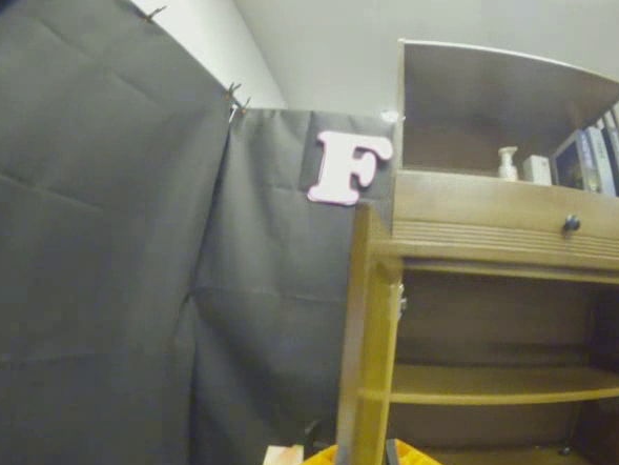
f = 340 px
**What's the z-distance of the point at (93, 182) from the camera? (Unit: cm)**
71.9

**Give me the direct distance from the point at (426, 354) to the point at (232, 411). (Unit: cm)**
64.0

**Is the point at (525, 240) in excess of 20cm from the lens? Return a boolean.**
True

